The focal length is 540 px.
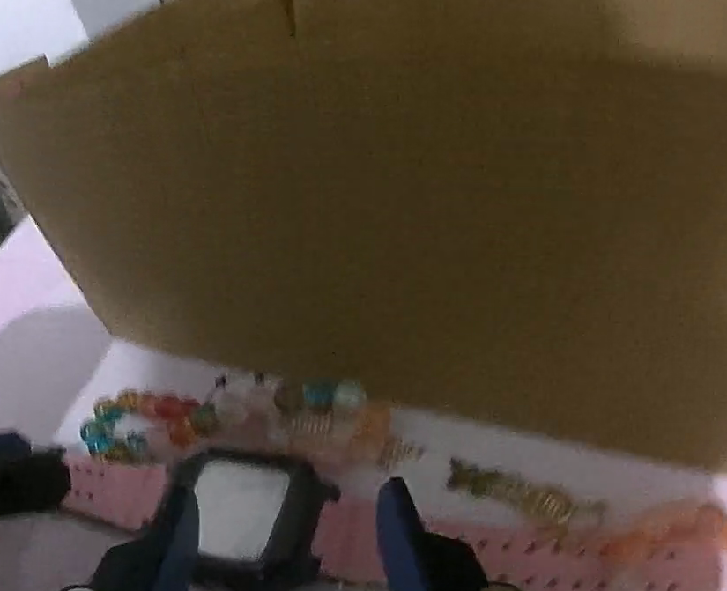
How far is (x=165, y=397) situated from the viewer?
0.171m

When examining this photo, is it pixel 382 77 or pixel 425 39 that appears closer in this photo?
pixel 382 77

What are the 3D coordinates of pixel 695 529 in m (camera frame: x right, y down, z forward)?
(0.086, 0.054, 0.108)

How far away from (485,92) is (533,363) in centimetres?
6.3

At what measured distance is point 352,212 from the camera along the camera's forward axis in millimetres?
104

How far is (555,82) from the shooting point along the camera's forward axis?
7.0 cm

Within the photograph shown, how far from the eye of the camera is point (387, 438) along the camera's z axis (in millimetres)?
146

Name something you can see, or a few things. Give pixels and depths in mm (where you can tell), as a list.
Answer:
- gold chain (528, 499)
- watch case (254, 516): 120 mm

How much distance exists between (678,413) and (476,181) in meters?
0.071

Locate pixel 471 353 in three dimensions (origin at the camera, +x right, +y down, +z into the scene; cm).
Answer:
(2.5, 1.3, 12.2)

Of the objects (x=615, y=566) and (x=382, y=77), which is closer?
(x=382, y=77)

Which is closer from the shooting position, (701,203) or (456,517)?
(701,203)

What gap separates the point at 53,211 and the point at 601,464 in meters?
0.173

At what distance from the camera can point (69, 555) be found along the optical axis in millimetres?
133

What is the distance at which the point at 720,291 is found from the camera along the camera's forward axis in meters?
0.081

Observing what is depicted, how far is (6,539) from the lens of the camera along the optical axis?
0.140 metres

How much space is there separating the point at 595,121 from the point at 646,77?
0.011m

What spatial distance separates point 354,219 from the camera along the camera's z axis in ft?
0.346
